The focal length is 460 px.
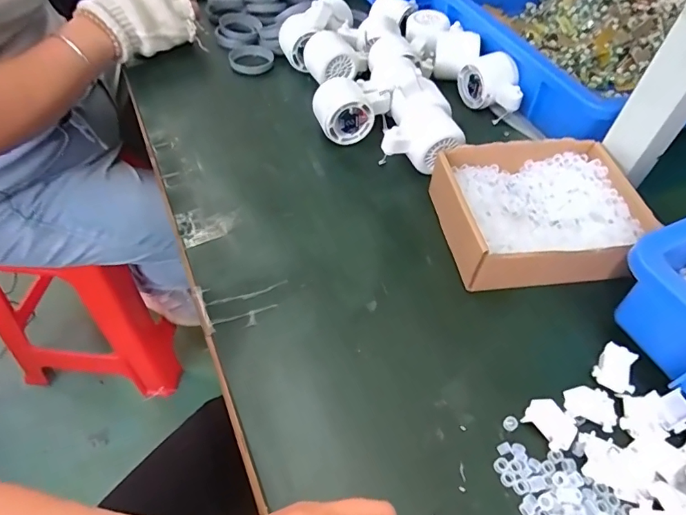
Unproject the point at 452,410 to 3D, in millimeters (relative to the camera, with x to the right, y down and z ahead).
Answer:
(79, 110, 333)

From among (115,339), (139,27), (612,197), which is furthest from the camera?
(115,339)

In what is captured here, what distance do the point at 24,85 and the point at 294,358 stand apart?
431 millimetres

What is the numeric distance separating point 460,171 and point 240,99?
31.0 cm

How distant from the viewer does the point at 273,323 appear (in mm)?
370

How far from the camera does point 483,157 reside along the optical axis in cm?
46.0

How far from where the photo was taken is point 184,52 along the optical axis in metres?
0.612

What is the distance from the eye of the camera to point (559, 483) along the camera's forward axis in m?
0.302

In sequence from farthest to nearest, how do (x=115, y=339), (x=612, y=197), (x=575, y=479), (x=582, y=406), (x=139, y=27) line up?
(x=115, y=339), (x=139, y=27), (x=612, y=197), (x=582, y=406), (x=575, y=479)

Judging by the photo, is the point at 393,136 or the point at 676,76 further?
the point at 393,136

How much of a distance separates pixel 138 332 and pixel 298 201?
753 millimetres

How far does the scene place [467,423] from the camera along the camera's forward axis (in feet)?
1.078

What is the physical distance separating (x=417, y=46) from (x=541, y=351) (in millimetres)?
447

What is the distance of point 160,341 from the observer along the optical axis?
3.538 feet

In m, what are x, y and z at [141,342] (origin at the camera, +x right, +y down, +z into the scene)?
(-0.458, 0.193, 1.056)

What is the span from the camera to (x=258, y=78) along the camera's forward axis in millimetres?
616

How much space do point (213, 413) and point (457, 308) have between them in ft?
0.977

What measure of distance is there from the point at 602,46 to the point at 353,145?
407mm

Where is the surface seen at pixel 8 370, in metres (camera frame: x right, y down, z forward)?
(-0.787, 0.266, 1.093)

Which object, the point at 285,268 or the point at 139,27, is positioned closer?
the point at 285,268

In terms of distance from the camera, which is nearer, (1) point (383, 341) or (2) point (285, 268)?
(1) point (383, 341)

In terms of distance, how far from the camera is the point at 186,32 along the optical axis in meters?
0.602

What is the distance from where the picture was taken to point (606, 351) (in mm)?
364
